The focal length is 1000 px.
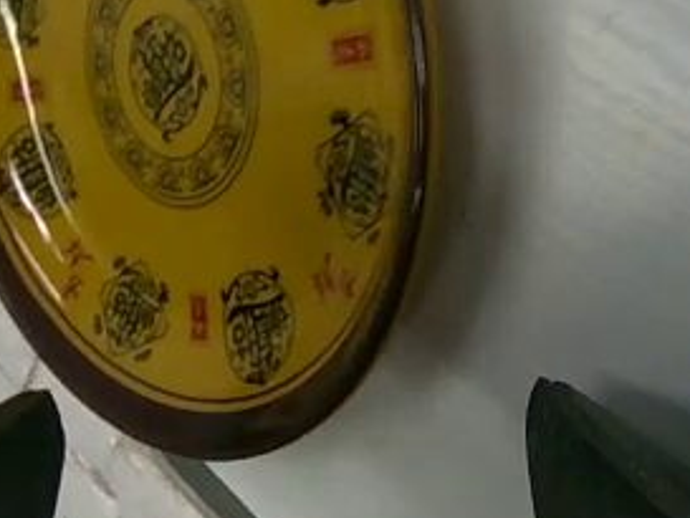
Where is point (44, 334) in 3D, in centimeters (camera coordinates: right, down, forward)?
(-7.3, 1.8, 24.0)

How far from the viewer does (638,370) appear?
0.151 m

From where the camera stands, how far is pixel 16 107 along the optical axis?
23.3cm

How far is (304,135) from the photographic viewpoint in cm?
18.0

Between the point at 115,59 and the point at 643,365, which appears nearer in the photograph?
the point at 643,365

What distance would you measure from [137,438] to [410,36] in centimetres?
11.5

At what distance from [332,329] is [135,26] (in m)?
0.077

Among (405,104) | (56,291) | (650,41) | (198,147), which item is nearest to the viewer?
(650,41)

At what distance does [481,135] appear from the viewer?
161 millimetres

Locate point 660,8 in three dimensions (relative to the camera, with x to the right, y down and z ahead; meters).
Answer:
(0.043, -0.034, 0.137)

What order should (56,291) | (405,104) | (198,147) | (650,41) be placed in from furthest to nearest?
(56,291) → (198,147) → (405,104) → (650,41)

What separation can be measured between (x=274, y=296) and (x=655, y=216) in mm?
76

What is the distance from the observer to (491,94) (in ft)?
0.518

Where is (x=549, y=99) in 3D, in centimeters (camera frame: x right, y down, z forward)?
(3.1, -2.4, 15.1)

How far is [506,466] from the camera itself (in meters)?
0.173

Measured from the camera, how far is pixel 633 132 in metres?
0.143

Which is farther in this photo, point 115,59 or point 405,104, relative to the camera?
point 115,59

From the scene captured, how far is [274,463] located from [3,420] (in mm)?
98

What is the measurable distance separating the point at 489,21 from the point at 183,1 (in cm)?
6.8

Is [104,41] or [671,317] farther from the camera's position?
[104,41]

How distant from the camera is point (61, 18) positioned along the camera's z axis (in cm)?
21.7

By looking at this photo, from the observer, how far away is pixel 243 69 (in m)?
0.187

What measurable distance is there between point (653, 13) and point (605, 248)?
3.5cm
